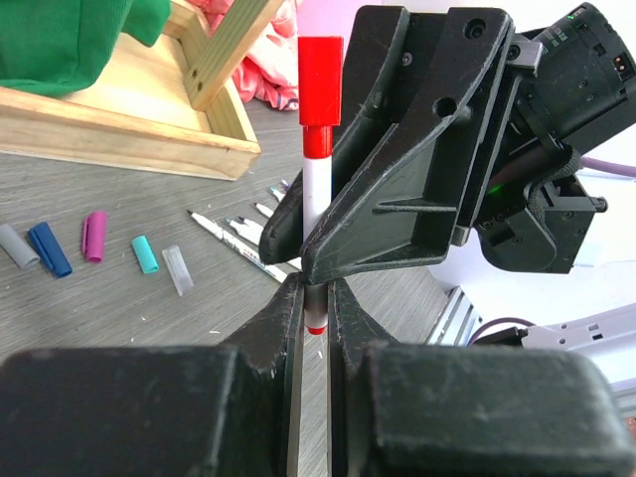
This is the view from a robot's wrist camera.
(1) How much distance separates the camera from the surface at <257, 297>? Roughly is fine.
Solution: Approximately 0.39 metres.
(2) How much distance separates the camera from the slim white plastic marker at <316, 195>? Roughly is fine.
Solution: Approximately 0.12 metres.
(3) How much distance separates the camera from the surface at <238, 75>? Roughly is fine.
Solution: Approximately 0.50 metres.
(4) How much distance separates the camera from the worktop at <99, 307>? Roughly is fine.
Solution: Approximately 0.28 metres.
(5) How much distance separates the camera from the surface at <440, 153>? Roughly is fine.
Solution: Approximately 0.16 metres.
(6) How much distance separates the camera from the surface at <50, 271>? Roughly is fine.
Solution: Approximately 0.27 metres.
